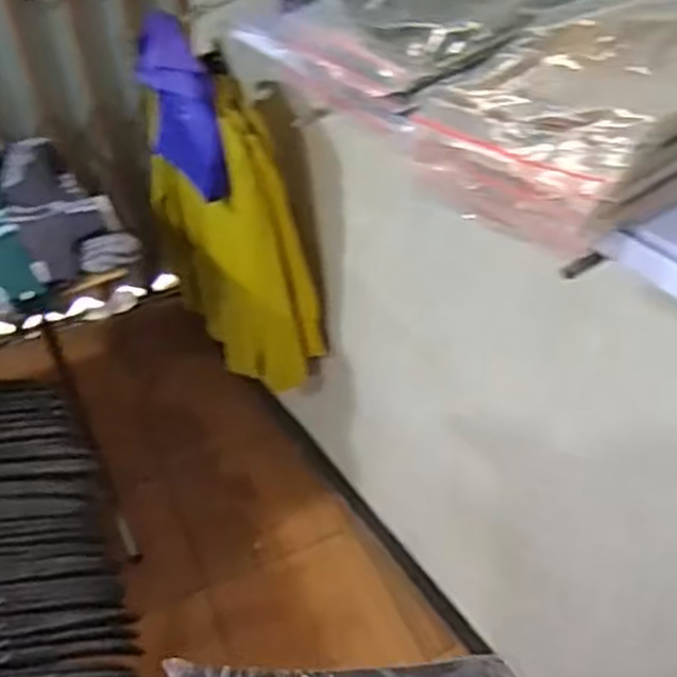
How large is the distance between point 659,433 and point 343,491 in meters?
0.997

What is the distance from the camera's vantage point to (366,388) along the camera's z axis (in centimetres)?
185.5

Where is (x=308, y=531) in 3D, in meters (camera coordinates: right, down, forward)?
(-0.073, 0.492, 1.988)

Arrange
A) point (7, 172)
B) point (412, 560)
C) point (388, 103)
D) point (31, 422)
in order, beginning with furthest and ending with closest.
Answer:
point (412, 560), point (7, 172), point (31, 422), point (388, 103)

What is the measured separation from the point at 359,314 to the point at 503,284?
0.442 m

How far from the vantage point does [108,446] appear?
2.141 m

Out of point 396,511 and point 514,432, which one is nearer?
point 514,432

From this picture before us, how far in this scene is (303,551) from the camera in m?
1.953

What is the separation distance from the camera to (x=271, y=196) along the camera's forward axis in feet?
5.234

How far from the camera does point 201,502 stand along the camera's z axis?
2081mm

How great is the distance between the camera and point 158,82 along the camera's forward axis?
1.523 meters

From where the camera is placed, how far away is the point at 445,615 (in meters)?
1.699

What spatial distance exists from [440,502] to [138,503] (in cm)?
85.0

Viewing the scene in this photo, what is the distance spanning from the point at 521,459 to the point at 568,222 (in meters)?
0.801

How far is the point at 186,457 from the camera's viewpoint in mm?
2156

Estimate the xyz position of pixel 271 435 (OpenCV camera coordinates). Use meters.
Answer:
(-0.180, 0.266, 2.155)

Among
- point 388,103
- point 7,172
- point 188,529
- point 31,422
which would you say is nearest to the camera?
point 388,103

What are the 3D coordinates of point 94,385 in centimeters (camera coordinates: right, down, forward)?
(-66.7, 13.0, 219.1)

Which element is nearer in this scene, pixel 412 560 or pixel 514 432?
pixel 514 432

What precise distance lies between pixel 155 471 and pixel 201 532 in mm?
226

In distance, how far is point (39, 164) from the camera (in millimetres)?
1553

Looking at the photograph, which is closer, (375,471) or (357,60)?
(357,60)

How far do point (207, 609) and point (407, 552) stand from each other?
0.493 m
